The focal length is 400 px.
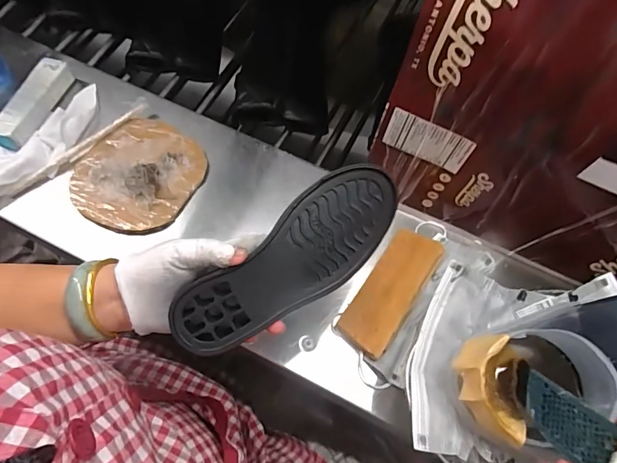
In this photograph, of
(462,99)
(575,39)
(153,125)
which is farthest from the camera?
(153,125)

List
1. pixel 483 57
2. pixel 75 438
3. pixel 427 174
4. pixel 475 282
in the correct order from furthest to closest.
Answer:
1. pixel 427 174
2. pixel 475 282
3. pixel 483 57
4. pixel 75 438

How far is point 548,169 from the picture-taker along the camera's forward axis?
0.354 m

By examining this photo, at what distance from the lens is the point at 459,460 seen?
0.324 m

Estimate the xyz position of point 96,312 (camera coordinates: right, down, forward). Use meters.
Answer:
(-0.172, 0.066, 0.308)

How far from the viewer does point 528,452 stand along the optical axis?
0.336 meters

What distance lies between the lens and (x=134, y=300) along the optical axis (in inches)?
11.80

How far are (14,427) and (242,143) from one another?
41.7 cm

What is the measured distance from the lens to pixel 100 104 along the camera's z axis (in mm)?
547

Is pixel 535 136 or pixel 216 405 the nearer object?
pixel 535 136

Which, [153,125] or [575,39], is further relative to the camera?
[153,125]

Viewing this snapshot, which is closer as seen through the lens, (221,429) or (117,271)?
(117,271)

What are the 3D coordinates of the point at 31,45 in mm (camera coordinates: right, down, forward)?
(-409, -271, 587)

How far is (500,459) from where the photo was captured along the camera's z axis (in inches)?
13.04

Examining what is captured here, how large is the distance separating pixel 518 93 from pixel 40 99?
0.528m

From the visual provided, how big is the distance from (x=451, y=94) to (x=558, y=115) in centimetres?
7.9

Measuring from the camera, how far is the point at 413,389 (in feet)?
1.127

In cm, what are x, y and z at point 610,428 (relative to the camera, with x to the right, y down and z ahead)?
(17.8, 11.8, 23.8)

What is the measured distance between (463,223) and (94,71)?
54.4 centimetres

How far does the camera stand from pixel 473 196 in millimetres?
422

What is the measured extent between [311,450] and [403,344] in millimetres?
200

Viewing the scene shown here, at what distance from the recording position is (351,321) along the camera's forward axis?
40.7 cm

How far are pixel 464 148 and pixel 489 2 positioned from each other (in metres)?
0.123
